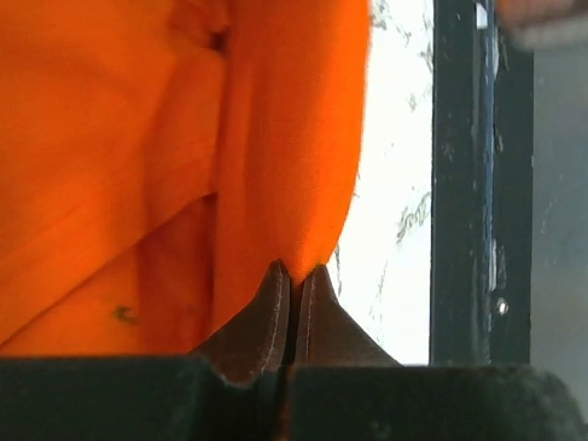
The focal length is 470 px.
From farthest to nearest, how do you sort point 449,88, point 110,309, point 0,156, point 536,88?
point 536,88 → point 449,88 → point 110,309 → point 0,156

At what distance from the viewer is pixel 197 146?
17.6cm

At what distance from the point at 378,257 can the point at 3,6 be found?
195 millimetres

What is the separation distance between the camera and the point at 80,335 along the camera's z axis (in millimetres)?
160

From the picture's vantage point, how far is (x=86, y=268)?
15.9 centimetres

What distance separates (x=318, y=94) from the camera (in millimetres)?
136

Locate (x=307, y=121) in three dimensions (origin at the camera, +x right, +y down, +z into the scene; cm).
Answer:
(0.4, -2.9, 13.6)

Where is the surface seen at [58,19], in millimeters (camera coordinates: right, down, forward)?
(-72, -62, 148)

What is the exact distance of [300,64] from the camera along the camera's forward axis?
0.143m

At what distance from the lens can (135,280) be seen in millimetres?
170

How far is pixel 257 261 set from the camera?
0.145 metres

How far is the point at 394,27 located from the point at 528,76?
0.152 metres

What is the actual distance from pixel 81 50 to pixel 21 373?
142 millimetres

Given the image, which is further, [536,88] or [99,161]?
[536,88]

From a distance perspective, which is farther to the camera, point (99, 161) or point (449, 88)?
point (449, 88)

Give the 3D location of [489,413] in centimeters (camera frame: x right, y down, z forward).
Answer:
(1.3, 1.3, 3.0)

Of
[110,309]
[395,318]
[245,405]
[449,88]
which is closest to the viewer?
[245,405]

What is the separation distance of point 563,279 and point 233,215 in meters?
0.355

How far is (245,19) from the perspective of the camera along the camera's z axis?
6.73 inches

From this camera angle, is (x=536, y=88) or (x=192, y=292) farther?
(x=536, y=88)

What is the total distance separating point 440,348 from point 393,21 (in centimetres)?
20.0

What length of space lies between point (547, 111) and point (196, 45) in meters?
0.315

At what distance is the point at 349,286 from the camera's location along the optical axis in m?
0.246
